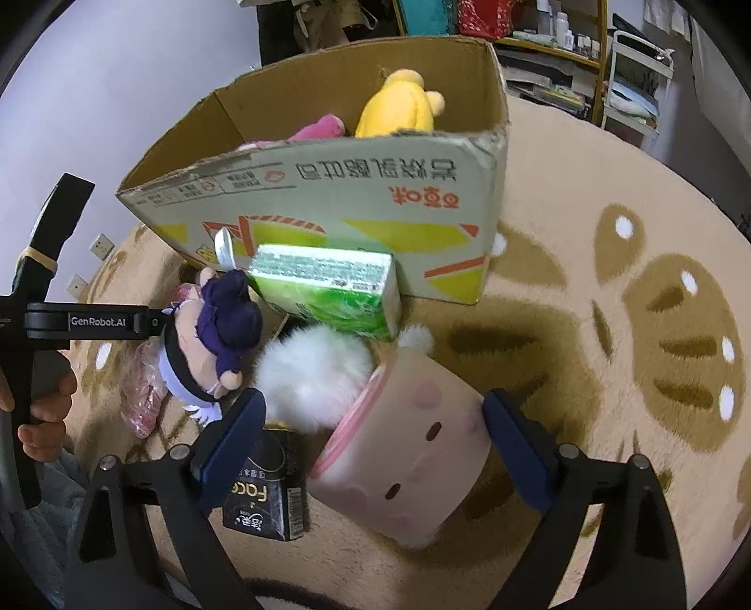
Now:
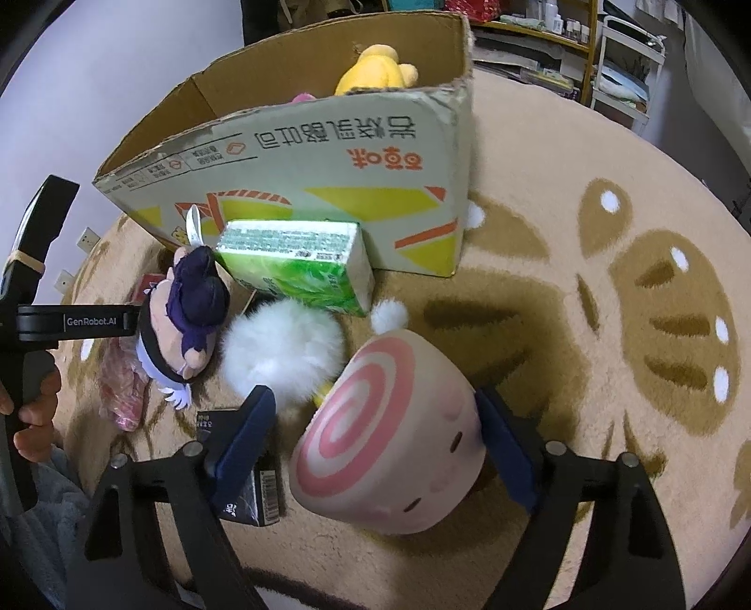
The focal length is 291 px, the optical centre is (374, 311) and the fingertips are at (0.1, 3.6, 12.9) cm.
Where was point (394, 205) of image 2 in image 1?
[430, 241]
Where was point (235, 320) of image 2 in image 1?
[269, 344]
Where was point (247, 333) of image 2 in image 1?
[282, 358]
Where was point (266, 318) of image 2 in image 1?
[301, 343]
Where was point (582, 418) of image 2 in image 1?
[595, 439]
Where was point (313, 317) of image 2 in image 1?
[345, 343]
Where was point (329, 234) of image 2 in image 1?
[365, 265]
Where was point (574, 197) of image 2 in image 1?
[590, 224]
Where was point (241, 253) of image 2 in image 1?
[275, 278]
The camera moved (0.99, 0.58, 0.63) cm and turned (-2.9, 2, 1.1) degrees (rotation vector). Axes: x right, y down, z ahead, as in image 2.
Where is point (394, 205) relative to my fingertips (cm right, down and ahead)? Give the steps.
Match in image 1: (430, 241)
Lens distortion: small
Corrected for the turn = (430, 241) rotated by (2.9, -2, -1.1) degrees = (419, 225)
Disparity in x = 419 - 394 = 25 px
Pixels from centre = 419 - 374 = 45 px
Depth = (focal length * move right - pixels from centre * move ahead) / disparity = (291 * 0.99 - 45 * 0.63) / 25 = (288.09 - 28.35) / 25 = 259.74 / 25 = 10.4 cm
Right of the camera ~ 0.8 cm
Down from the camera ~ -4.0 cm
From the fingertips = (right, down, depth) - fingertips = (0.8, -4.0, 10.4) - (0.1, 3.6, 12.9) = (0.7, -7.6, -2.5) cm
Between the fingers? no
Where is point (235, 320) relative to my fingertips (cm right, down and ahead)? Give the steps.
Match in image 1: (269, 344)
Lens distortion: too large to triangulate
Depth ~ 12.8 cm
Right of the camera ~ -6.6 cm
Down from the camera ~ 0.4 cm
From the fingertips = (right, down, depth) - fingertips = (-6.6, 0.4, 12.8) - (0.1, 3.6, 12.9) = (-6.7, -3.2, -0.1) cm
Between the fingers? no
